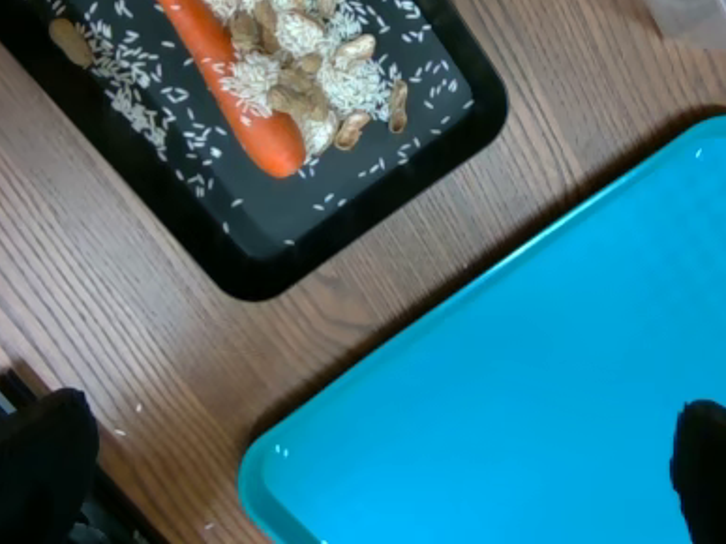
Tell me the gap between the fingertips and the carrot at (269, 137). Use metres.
0.247 m
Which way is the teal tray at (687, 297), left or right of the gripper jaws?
Right
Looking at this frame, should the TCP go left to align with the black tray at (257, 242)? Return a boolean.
True
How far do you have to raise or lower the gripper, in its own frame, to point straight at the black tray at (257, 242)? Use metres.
Down 0.107 m
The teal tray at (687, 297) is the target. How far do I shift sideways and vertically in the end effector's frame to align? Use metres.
Right 0.198 m, down 0.156 m
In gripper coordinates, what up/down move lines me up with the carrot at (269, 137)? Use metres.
Down 0.037 m
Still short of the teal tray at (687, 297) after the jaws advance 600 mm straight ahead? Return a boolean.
False
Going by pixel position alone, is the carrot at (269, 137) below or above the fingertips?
Above
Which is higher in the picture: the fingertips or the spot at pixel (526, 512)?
The fingertips
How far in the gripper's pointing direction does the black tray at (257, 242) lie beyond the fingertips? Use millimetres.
248 mm
